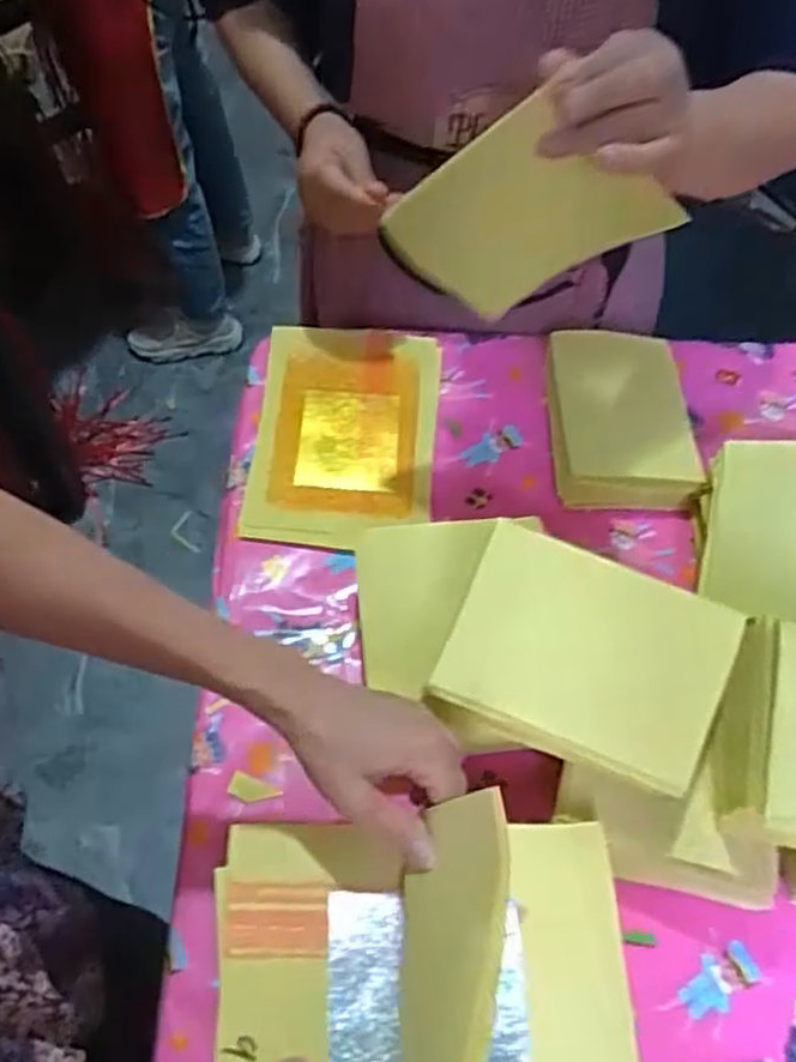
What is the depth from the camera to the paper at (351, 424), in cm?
75.5
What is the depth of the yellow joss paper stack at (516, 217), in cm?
54.4
